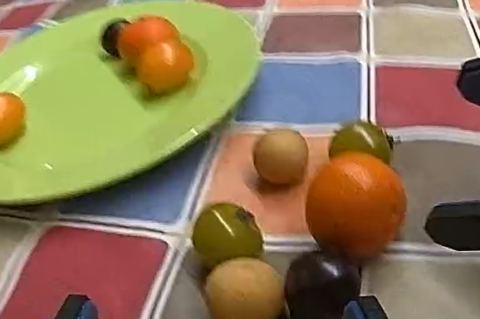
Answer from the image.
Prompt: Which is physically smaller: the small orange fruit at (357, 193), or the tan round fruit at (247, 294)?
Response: the tan round fruit

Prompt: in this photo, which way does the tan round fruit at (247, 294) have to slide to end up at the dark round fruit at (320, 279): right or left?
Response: right

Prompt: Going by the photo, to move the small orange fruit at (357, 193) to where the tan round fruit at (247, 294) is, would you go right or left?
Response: left

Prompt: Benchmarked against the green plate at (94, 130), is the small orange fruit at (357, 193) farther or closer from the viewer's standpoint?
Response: closer

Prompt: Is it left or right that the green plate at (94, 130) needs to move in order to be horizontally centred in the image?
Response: right

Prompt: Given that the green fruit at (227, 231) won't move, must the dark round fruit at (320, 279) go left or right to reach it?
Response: left

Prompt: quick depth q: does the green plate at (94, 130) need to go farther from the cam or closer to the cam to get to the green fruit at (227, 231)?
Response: closer

